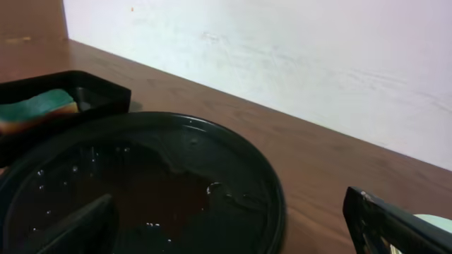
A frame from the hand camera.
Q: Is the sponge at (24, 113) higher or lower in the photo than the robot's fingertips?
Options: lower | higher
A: higher
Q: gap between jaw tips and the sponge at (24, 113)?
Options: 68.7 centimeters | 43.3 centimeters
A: 43.3 centimeters
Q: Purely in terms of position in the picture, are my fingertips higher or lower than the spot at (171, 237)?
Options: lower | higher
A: higher
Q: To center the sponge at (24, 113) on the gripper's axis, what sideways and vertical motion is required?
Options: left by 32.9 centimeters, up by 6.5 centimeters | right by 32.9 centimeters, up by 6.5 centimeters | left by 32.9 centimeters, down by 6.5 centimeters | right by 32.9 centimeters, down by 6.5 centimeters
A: left by 32.9 centimeters, down by 6.5 centimeters
